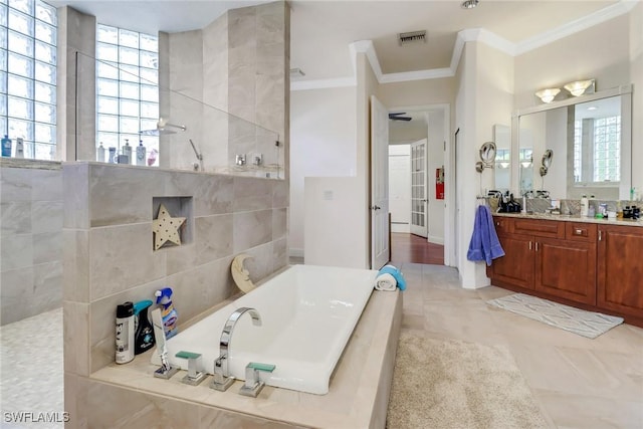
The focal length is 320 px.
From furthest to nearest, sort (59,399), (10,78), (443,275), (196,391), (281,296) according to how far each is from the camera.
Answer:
(443,275) → (10,78) → (281,296) → (59,399) → (196,391)

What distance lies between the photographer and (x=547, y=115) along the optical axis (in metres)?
3.50

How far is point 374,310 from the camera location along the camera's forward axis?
6.21 ft

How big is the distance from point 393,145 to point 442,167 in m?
1.91

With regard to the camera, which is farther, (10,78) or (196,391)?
(10,78)

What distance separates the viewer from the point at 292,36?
358 cm

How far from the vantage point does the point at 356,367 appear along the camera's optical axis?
1.29 meters

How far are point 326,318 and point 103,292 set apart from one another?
147 cm

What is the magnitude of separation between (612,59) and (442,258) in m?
3.12

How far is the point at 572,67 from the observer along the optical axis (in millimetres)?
3334

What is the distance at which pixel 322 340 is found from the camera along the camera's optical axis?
207cm

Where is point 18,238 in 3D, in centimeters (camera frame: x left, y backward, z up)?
(254, -265, -20)

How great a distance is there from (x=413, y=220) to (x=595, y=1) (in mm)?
5554

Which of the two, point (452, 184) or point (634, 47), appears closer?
point (634, 47)

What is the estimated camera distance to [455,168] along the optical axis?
4477 mm

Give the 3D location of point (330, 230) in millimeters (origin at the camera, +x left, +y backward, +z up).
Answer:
(-107, -3963, -201)

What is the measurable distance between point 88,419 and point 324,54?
13.4ft

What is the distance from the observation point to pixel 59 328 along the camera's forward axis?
251 cm

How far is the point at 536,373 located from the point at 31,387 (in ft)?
9.36

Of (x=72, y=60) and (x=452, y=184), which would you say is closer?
(x=72, y=60)

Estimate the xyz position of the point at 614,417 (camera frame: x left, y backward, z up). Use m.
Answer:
(-1.39, -1.51, -0.97)

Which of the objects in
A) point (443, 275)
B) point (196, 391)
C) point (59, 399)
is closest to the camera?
point (196, 391)

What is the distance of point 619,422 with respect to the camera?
1.47m
